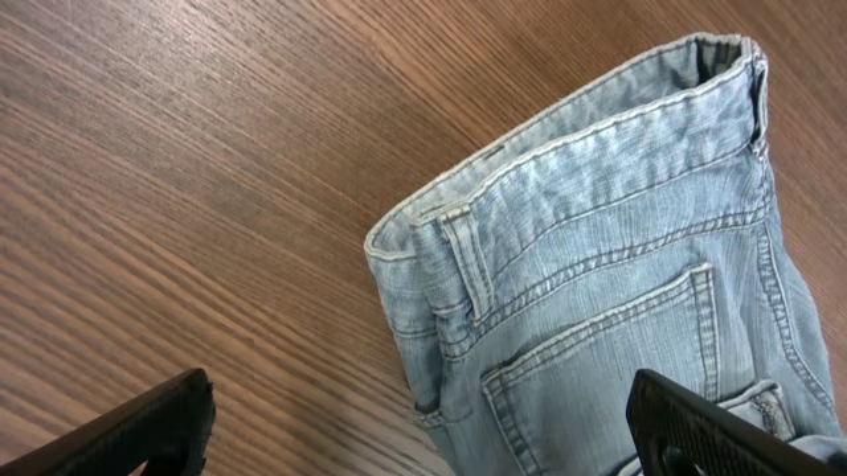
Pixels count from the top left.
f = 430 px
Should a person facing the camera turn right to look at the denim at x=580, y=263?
no
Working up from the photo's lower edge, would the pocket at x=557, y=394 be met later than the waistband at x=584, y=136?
no
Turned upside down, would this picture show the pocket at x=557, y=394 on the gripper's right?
no
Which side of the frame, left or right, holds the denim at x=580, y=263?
right
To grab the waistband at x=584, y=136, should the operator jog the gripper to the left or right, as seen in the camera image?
right
